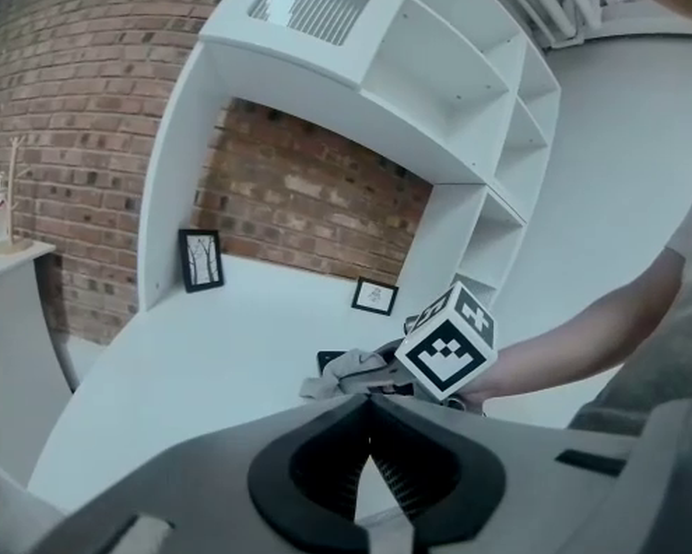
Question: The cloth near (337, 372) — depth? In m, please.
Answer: Approx. 0.256 m

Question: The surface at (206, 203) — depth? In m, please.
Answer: Approx. 0.576 m

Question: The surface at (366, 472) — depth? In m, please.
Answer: Approx. 0.204 m

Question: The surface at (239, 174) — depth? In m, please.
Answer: Approx. 0.580 m

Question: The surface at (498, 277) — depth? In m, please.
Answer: Approx. 0.669 m

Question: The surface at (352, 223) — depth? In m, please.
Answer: Approx. 0.742 m

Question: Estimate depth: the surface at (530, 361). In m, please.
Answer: Approx. 0.164 m

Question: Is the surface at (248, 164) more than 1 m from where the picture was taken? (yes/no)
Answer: No

